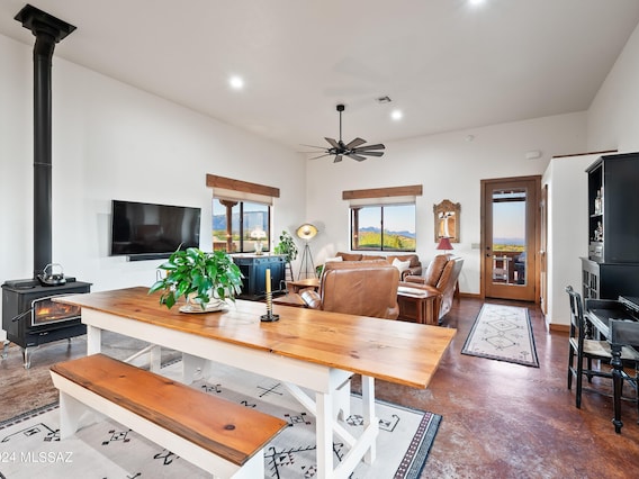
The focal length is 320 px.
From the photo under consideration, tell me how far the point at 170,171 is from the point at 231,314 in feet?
12.9

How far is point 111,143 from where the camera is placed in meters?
4.40

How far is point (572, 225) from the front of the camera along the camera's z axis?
386cm

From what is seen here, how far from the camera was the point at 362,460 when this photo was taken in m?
1.73

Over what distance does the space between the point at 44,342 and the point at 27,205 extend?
155 cm

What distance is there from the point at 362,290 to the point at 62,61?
441 cm

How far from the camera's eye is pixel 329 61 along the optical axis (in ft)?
12.5

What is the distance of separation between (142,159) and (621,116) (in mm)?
6088

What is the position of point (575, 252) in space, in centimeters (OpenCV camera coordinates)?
(321, 16, 387)

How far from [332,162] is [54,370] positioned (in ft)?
21.7

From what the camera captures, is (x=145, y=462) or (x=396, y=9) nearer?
(x=145, y=462)

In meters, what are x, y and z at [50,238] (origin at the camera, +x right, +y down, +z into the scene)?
(-2.85, 0.00, 3.57)

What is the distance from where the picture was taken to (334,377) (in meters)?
1.28

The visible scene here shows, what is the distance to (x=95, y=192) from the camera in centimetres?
425

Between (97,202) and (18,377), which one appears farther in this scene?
(97,202)

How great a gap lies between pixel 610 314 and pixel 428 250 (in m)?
4.19

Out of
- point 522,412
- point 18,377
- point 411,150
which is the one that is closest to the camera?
point 522,412

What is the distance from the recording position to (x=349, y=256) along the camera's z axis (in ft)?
23.3

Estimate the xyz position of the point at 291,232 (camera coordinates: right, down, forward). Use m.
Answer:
(-0.63, -0.17, 7.65)

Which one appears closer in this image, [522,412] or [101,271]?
[522,412]

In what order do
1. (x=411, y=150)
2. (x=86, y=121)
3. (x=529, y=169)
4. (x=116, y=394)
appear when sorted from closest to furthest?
(x=116, y=394)
(x=86, y=121)
(x=529, y=169)
(x=411, y=150)

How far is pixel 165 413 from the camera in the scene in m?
1.43

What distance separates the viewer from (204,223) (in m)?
5.67
